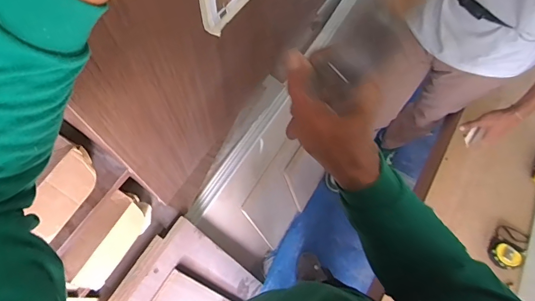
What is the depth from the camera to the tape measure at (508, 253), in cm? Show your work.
Opposite edges: (488, 253), (524, 253)
Physical size across the line of sight ≈ 9.0 cm
Apparent size = 524 - 488 = 36 px
Focal length ≈ 370 px
Distance from the camera = focal length * physical size / apparent size = 370 * 9.0 / 36 = 92.5 cm
